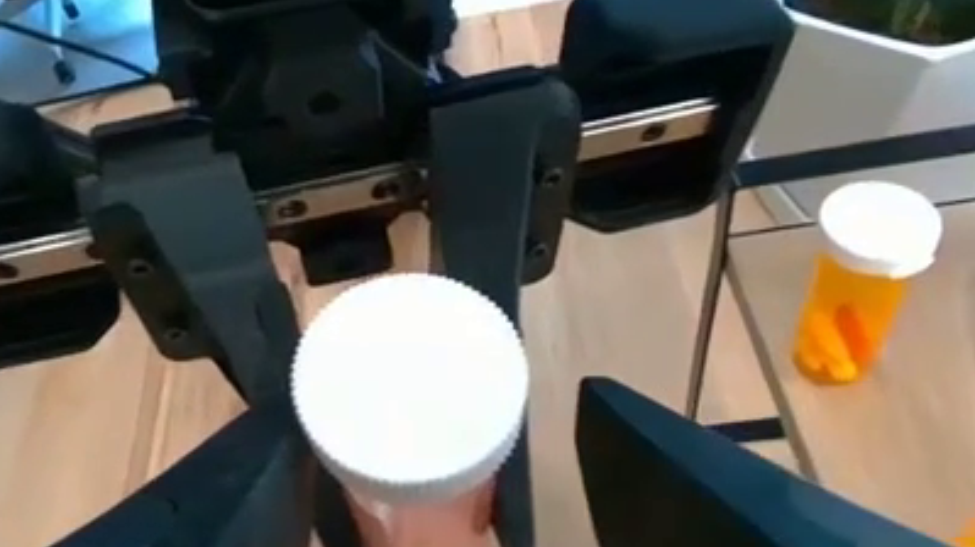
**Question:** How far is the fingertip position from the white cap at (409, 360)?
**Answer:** About 1.6 centimeters

